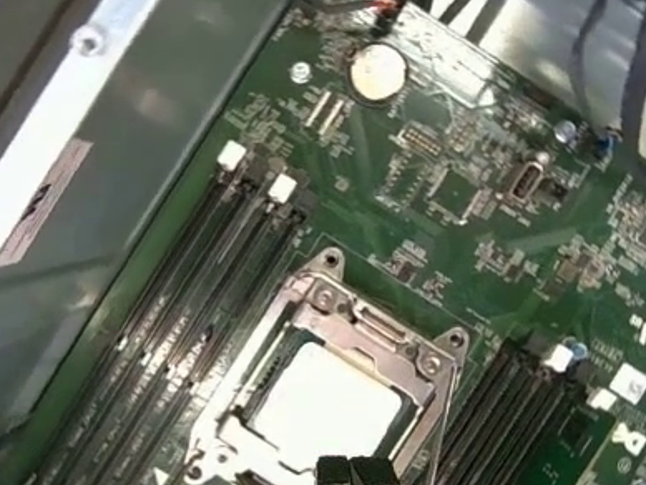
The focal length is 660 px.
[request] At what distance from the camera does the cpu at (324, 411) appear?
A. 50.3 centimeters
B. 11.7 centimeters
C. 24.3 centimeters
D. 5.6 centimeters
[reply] C
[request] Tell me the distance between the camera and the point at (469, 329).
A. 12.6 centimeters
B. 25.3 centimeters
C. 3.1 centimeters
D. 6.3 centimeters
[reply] B
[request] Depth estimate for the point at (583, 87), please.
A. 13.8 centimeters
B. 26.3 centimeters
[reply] B
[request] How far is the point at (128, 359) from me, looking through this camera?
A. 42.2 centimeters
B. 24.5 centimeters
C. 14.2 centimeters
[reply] B
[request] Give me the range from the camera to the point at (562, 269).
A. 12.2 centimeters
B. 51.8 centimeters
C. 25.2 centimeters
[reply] C
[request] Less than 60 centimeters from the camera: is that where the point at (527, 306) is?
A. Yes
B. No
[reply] A
